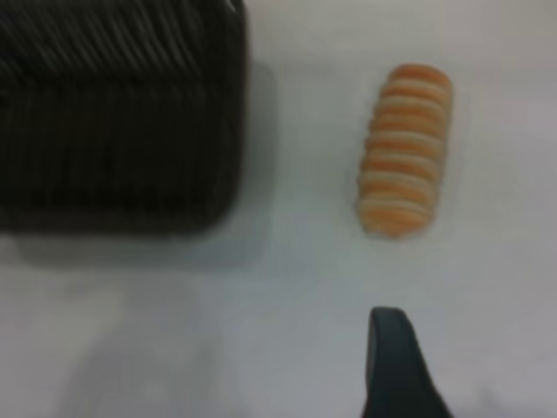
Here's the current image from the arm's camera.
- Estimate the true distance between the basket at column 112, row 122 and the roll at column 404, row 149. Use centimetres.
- 27.2 centimetres.
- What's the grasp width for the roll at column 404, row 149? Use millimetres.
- 65 millimetres.
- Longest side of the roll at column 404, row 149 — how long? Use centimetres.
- 14.6 centimetres.
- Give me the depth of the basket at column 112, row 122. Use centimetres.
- 50.3 centimetres.
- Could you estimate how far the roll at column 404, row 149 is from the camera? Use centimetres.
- 40.8 centimetres.
